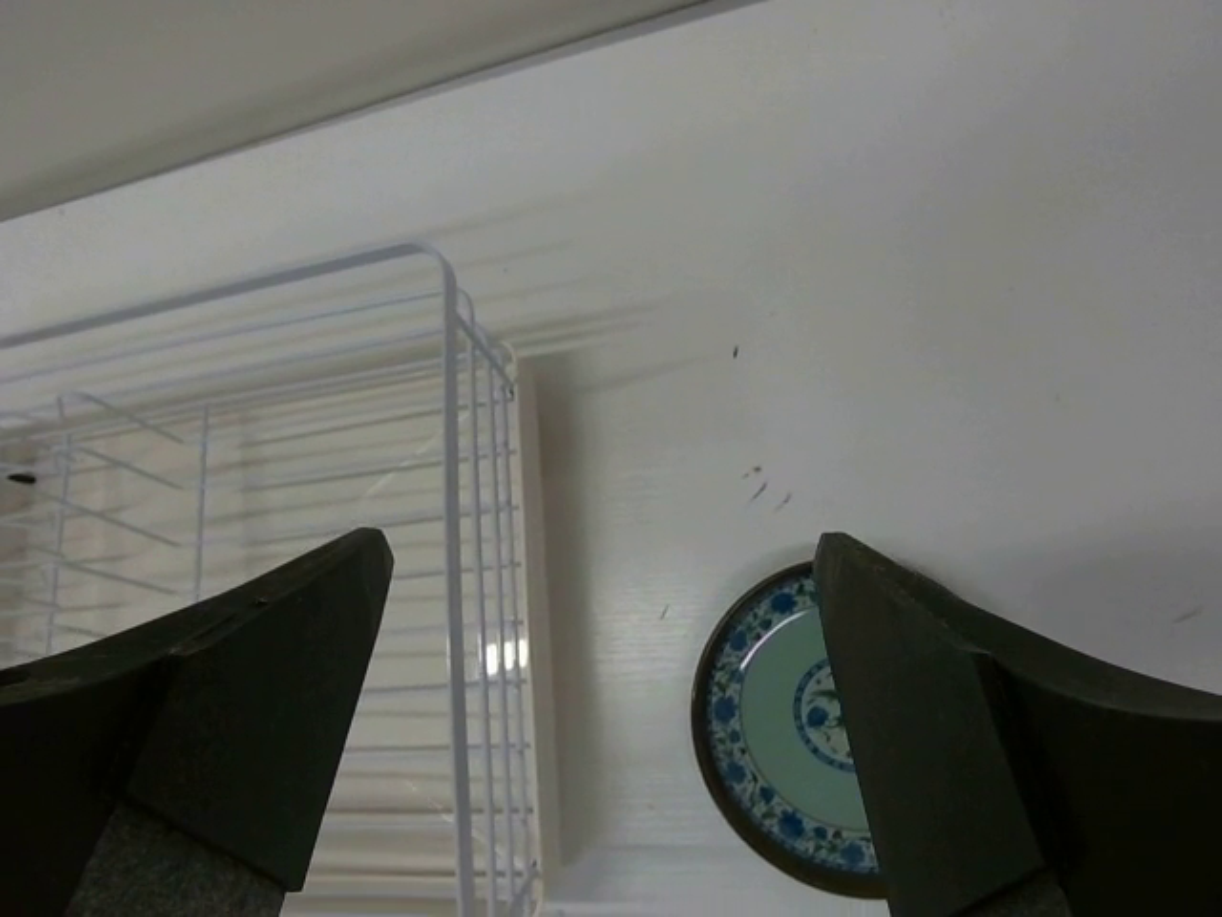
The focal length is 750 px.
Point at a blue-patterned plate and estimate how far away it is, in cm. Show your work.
Position in the image: (774, 759)
Endpoints: (739, 600), (804, 881)
Size in the image = √((804 - 739)² + (881 - 600)²) = 288 px
Actual size ≈ 12.9 cm
Depth = focal length · actual size / size in the image = 750 · 12.9 / 288 = 33.6 cm
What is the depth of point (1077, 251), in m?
0.374
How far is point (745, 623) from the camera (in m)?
0.372
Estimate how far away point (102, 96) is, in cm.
49.4
